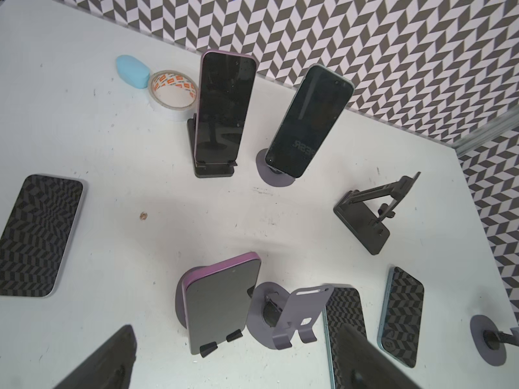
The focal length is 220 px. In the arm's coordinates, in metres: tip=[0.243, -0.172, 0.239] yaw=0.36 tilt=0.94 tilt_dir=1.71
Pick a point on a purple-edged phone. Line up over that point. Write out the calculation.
Purple-edged phone: pixel (219, 303)
Going straight down, the gripper lands at: (188, 329)
Gap right in the image ≈ 0.025 m
Gap up in the image ≈ 0.021 m
Image right, in the arm's axes = (cos(yaw), sin(yaw)) = (cos(0.36), sin(0.36)) = (0.936, 0.352)
Image up, in the arm's axes = (-sin(yaw), cos(yaw)) = (-0.352, 0.936)
Move = gap right × image right + gap up × image up = 0.025 × (0.936, 0.352) + 0.021 × (-0.352, 0.936) = (0.016, 0.028) m
Goal = tip + move = (0.243, -0.172) + (0.016, 0.028) = (0.259, -0.144) m
Length of the move = √(0.016² + 0.028²) = 0.032 m
Lined up before the move (within 0.02 m)? 0.032 ≥ 0.02, so no
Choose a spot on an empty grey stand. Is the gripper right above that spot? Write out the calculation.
Empty grey stand: pixel (296, 313)
Going straight down, the gripper lands at: (188, 329)
Gap right in the image ≈ 0.123 m
Gap up in the image ≈ 0.014 m
Image right, in the arm's axes = (cos(yaw), sin(yaw)) = (cos(0.36), sin(0.36)) = (0.936, 0.352)
Image up, in the arm's axes = (-sin(yaw), cos(yaw)) = (-0.352, 0.936)
Move = gap right × image right + gap up × image up = 0.123 × (0.936, 0.352) + 0.014 × (-0.352, 0.936) = (0.110, 0.056) m
Goal = tip + move = (0.243, -0.172) + (0.110, 0.056) = (0.353, -0.116) m
Length of the move = √(0.110² + 0.056²) = 0.123 m
Lined up (within 0.02 m)? 0.123 ≥ 0.02, so no
